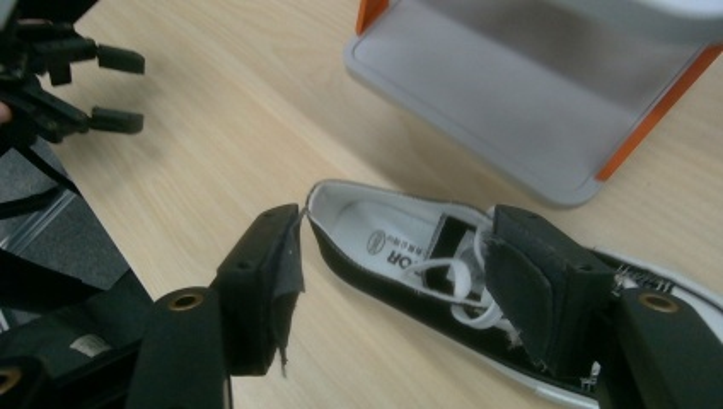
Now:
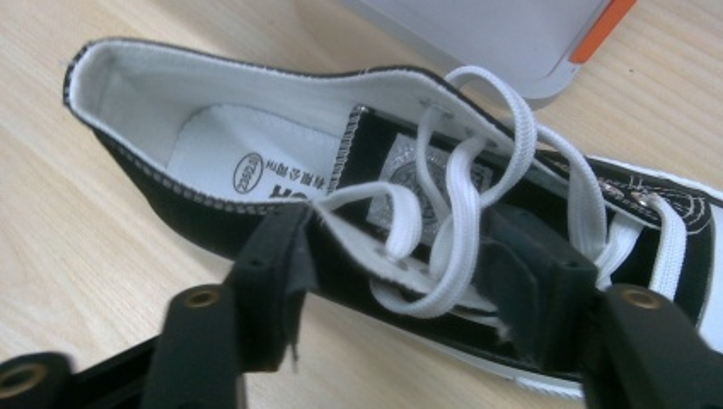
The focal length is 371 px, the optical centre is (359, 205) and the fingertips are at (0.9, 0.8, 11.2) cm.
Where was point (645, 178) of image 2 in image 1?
[631, 266]
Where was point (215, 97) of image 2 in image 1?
[361, 198]
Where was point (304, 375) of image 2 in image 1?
[398, 371]
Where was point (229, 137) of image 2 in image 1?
[365, 220]
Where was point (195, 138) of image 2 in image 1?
[347, 219]
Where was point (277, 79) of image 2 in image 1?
[401, 199]
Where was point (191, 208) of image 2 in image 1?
[345, 264]
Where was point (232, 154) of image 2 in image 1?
[367, 230]
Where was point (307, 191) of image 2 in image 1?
[411, 256]
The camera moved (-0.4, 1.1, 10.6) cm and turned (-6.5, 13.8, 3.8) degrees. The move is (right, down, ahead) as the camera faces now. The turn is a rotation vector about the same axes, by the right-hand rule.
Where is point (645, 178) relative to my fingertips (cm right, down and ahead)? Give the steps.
Match in image 1: (631, 266)
Lens distortion: small
With the camera's turn undone = (631, 266) rotated by (6.5, -13.8, -3.8) degrees = (512, 205)
Parallax in x = 512 - 645 = -133 px
Pixels from centre = 512 - 359 = 153 px
Depth = (focal length * move right - pixels from centre * move ahead) / parallax = (371 * (-0.4) - 153 * 10.6) / (-133) = (-148.4 - 1621.8) / (-133) = -1770.2 / (-133) = 13.3 cm
Right of the camera: about 10.4 cm
Down from the camera: about -1.0 cm
From the fingertips = (right, down, depth) - fingertips = (10.4, -1.0, 13.3) - (0.9, 0.8, 11.2) = (9.5, -1.8, 2.1) cm
Would closing now pinch that exact spot? no
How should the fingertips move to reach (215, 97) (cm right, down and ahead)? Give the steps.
Match in image 1: (361, 198)
Lens distortion: small
With the camera's turn undone = (361, 198) rotated by (6.5, -13.8, -3.8) degrees = (268, 158)
Parallax in y = 158 - 97 = 61 px
Pixels from centre = 158 - 205 = -47 px
Depth = (focal length * move down - pixels from centre * move ahead) / parallax = (371 * 1.1 - (-47) * 10.6) / 61 = (408.1 - (-498.2)) / 61 = 906.3 / 61 = 14.9 cm
Right of the camera = (x - centre x) * depth / focal length = (215 - 359) * 14.9 / 371 = -5.8 cm
Down from the camera = (y - centre y) * depth / focal length = (97 - 205) * 14.9 / 371 = -4.3 cm
From the fingertips = (right, down, depth) - fingertips = (-5.8, -4.3, 14.9) - (0.9, 0.8, 11.2) = (-6.7, -5.1, 3.7) cm
Would closing now pinch that exact spot? no
